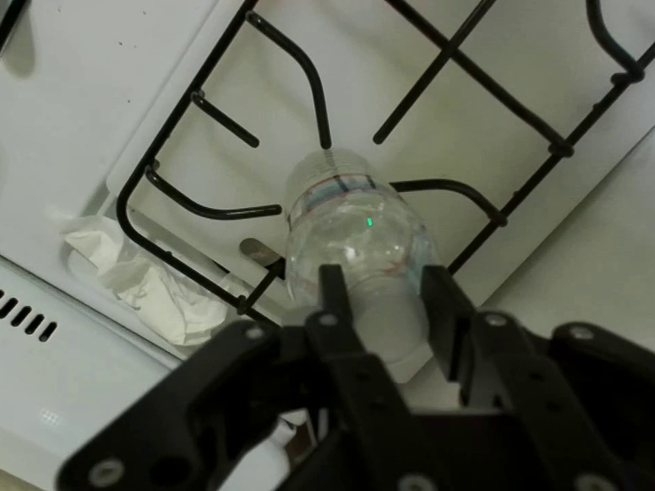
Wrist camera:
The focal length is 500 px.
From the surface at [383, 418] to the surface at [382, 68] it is 11.9 inches.
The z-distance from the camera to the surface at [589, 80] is 14.2 inches.
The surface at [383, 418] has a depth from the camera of 3.4 inches.
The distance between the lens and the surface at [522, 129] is 14.5 inches.
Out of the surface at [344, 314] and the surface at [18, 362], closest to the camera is the surface at [344, 314].
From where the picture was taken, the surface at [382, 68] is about 13.6 inches away.
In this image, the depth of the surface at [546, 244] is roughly 16.0 inches.
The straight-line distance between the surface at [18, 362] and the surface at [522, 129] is 15.3 inches.
